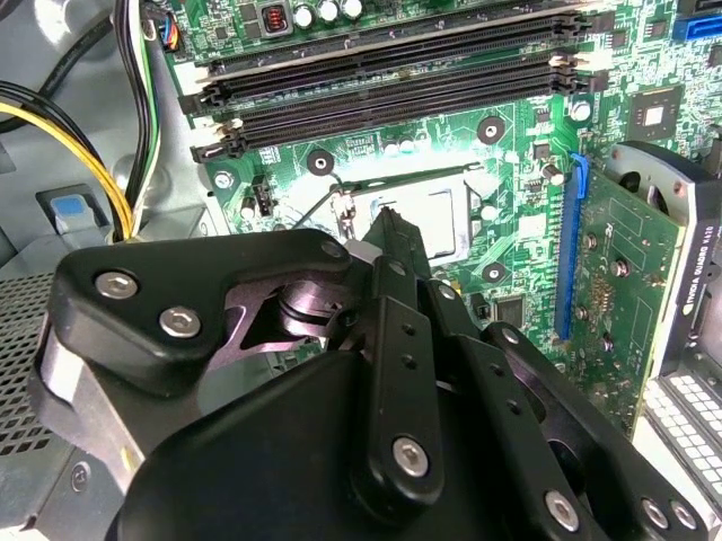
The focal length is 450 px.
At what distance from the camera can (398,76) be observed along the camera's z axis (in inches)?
7.01

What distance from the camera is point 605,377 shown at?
0.681 feet

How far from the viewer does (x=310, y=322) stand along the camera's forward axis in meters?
0.12

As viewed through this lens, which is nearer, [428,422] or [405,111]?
[428,422]

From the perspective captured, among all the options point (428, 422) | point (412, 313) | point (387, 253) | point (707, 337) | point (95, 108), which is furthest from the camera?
point (707, 337)

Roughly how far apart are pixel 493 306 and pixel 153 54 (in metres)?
0.20

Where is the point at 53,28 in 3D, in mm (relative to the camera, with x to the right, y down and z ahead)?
(-118, -92, 171)

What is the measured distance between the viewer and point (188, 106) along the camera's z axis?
162mm

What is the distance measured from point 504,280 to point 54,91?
0.22 metres

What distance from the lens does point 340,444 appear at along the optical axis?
0.07 metres

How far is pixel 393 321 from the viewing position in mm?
95

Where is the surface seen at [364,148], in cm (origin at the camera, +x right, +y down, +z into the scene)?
(0.2, -5.1, 19.3)

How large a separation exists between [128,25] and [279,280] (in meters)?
0.12

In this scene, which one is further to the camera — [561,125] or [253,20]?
[561,125]

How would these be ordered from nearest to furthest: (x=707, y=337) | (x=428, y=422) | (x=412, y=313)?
(x=428, y=422) → (x=412, y=313) → (x=707, y=337)

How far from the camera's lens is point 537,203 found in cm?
21.2

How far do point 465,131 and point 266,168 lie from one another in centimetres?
8.7

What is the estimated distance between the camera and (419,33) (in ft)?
0.47

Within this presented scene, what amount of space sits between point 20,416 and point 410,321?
98 millimetres

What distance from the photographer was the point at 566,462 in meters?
0.10

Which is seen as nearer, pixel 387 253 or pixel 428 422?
pixel 428 422

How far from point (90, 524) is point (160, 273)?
64 mm

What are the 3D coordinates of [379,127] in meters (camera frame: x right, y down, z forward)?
(0.008, -0.059, 0.189)
